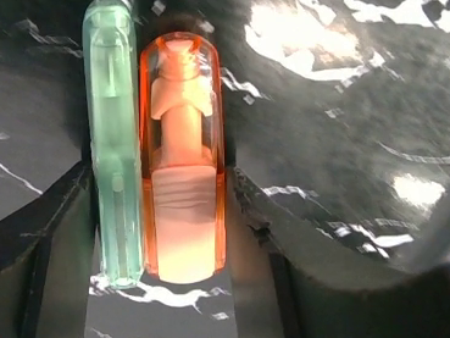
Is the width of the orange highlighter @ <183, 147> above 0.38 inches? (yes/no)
yes
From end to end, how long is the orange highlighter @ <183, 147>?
3.0 inches
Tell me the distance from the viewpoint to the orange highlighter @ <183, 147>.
5.2 inches
